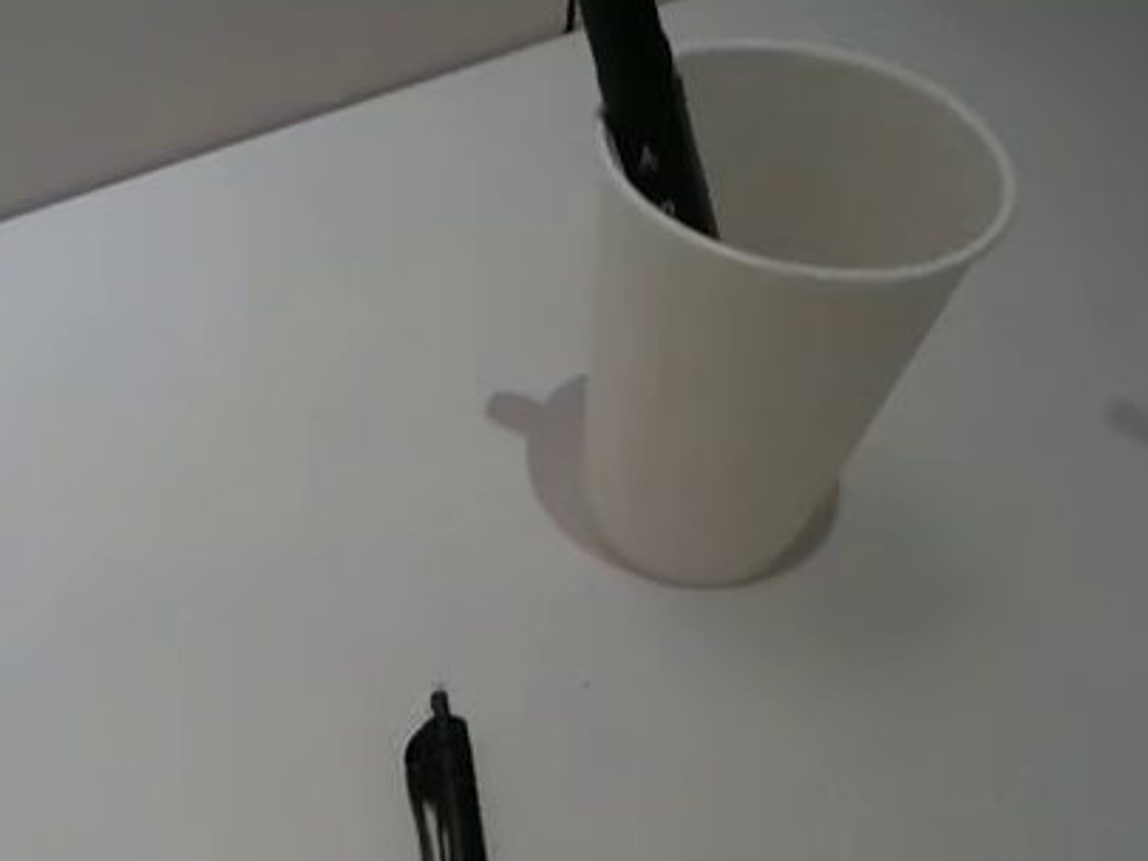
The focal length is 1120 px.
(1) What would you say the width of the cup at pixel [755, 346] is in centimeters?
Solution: 7
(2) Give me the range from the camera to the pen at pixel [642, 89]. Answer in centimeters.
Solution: 22
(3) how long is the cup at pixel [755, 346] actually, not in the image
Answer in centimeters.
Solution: 12
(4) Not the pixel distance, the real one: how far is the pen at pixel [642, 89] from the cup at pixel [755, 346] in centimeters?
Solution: 6
